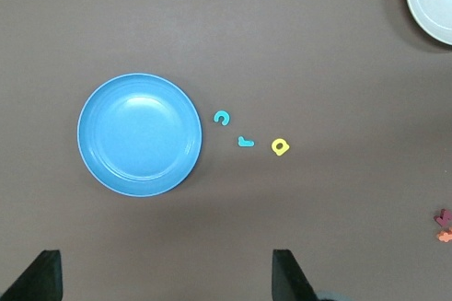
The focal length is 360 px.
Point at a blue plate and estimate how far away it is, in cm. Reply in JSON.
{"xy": [140, 134], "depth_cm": 58.6}
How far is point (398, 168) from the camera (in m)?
0.582
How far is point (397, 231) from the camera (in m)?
0.593
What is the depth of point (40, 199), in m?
0.608
